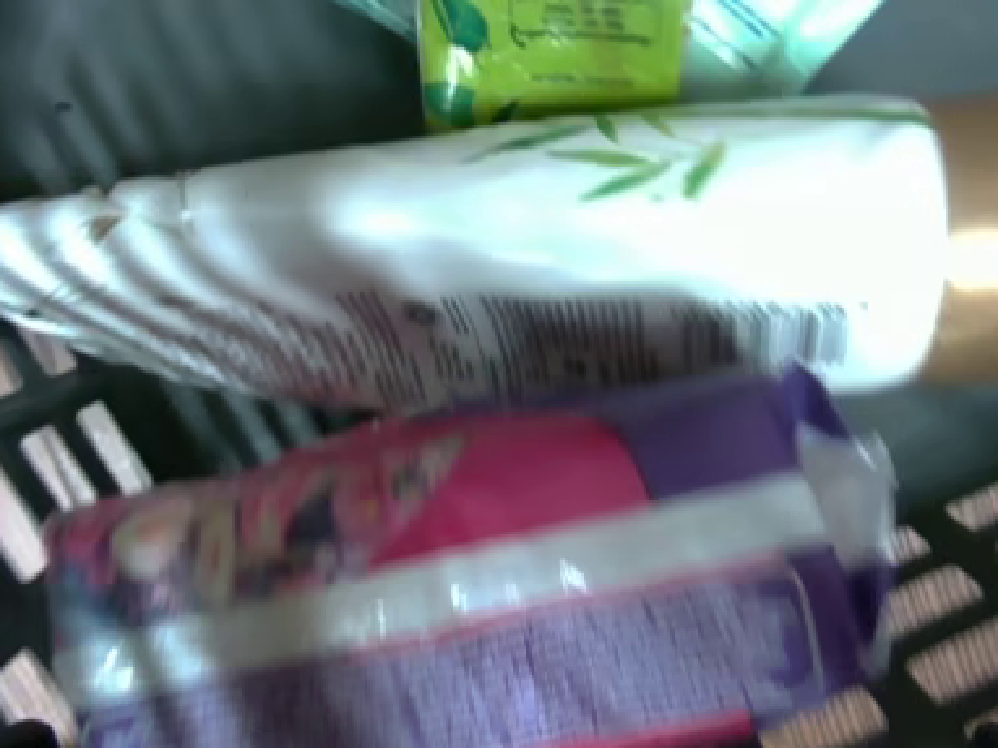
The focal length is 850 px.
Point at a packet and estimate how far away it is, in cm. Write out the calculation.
Position in the image: (488, 598)
Endpoints: (59, 676), (892, 523)
Size in pixels = sqrt((892 - 59)^2 + (676 - 523)^2) = 847 px
True size: about 12.2 cm
Depth = focal length * true size / size in pixels = 850 * 12.2 / 847 = 12.2 cm
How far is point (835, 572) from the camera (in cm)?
10.9
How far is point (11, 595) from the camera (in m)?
0.162
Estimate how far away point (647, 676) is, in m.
0.113
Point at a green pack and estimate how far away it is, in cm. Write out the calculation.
Position in the image: (525, 56)
Endpoints: (423, 65), (681, 65)
Size in pixels = 681 - 423 = 258 px
True size: about 4.8 cm
Depth = focal length * true size / size in pixels = 850 * 4.8 / 258 = 15.8 cm
